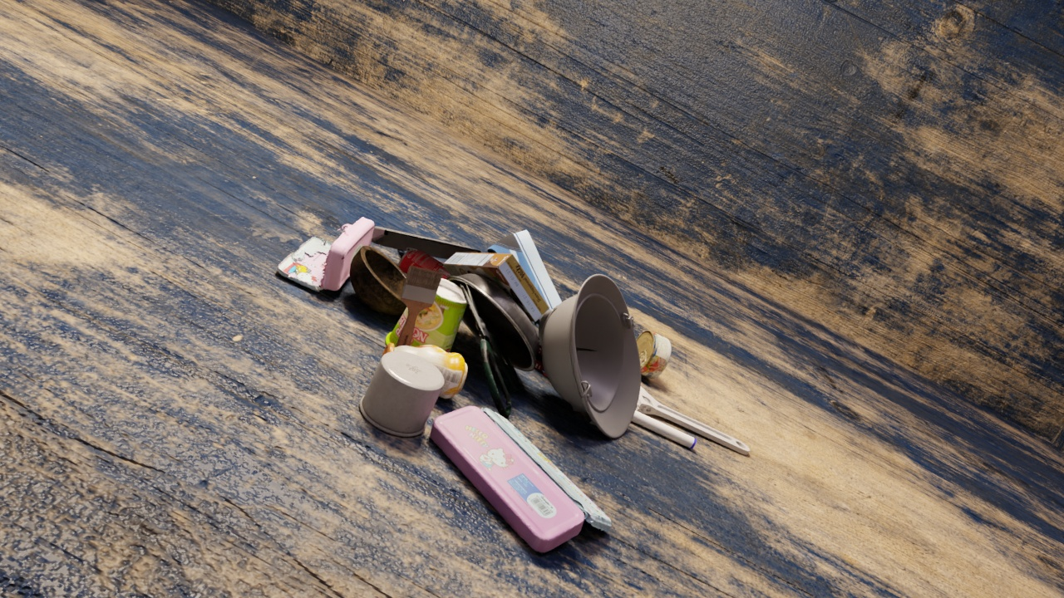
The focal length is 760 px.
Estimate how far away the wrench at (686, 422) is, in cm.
133.5
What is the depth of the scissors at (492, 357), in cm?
105.4
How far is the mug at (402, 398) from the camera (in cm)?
91.6
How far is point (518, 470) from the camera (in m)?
0.88
